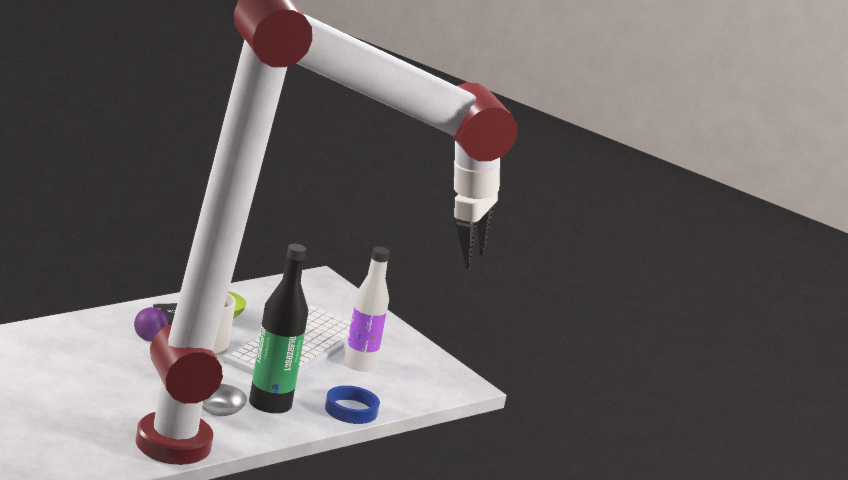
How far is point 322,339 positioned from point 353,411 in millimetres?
276

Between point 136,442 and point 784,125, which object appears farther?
point 784,125

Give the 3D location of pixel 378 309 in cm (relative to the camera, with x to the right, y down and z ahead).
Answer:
(-8.1, 12.4, 425.3)

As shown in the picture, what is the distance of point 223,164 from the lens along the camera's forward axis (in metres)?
3.715

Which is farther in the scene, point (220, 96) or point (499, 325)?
point (220, 96)

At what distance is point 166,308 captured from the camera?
170.69 inches

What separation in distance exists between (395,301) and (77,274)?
0.809 m

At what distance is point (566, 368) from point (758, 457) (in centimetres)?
54.3

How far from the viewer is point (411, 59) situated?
25.365 feet

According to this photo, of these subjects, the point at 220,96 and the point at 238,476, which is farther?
the point at 220,96

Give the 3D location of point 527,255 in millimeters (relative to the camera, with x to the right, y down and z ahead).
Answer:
(282, 42, 6476)

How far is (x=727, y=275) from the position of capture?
6594mm

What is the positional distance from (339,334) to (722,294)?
7.549 ft

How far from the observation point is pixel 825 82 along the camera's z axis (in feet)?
22.799

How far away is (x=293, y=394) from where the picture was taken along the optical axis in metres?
4.118

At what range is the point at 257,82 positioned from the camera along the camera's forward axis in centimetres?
365.7

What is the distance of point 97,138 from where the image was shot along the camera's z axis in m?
6.683
